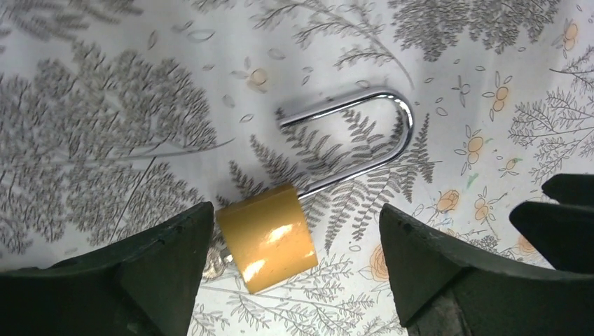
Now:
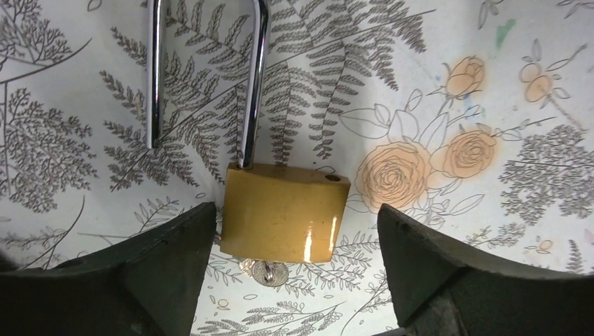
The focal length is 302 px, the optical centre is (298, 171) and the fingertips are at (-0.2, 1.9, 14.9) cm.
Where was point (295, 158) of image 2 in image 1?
[339, 238]
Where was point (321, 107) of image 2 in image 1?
[365, 207]
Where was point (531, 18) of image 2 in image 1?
[485, 174]
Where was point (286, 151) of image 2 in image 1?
[335, 232]
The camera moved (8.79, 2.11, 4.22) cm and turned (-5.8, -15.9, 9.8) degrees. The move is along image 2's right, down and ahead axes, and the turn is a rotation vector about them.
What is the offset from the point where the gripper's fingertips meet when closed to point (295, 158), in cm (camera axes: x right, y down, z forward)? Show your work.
In image 1: (339, 238)
Lens distortion: small
Corrected for the turn = (339, 238) rotated by (5.8, 15.9, -9.8) degrees = (438, 195)
Parallax in x = 438 - 295 = 143 px
Pixels from centre = 438 - 298 = 140 px
Depth = (focal length × move right - pixels from centre × move ahead) / parallax = (302 × 8.79 - 140 × 4.22) / 143 = (2654.58 - 590.8) / 143 = 2063.78 / 143 = 14.4 cm
Right of the camera = (x - centre x) × depth / focal length = (295 - 298) × 14.4 / 302 = -0.1 cm
Down from the camera = (y - centre y) × depth / focal length = (158 - 171) × 14.4 / 302 = -0.6 cm
From the fingertips = (right, down, depth) - fingertips = (-0.1, -0.6, 14.4) - (-0.2, 1.9, 14.9) = (0.1, -2.5, -0.5) cm
Between the fingers? no
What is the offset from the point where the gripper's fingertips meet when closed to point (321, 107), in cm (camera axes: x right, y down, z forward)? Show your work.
In image 1: (365, 207)
Lens distortion: small
Corrected for the turn = (365, 207) rotated by (5.8, 15.9, -9.8) degrees = (464, 158)
Parallax in x = 464 - 321 = 143 px
Pixels from centre = 464 - 298 = 166 px
Depth = (focal length × move right - pixels from centre × move ahead) / parallax = (302 × 8.79 - 166 × 4.22) / 143 = (2654.58 - 700.52) / 143 = 1954.06 / 143 = 13.7 cm
Right of the camera = (x - centre x) × depth / focal length = (321 - 298) × 13.7 / 302 = 1.0 cm
Down from the camera = (y - centre y) × depth / focal length = (107 - 171) × 13.7 / 302 = -2.9 cm
From the fingertips = (right, down, depth) - fingertips = (1.0, -2.9, 13.7) - (-0.2, 1.9, 14.9) = (1.2, -4.8, -1.2) cm
Between the fingers? no
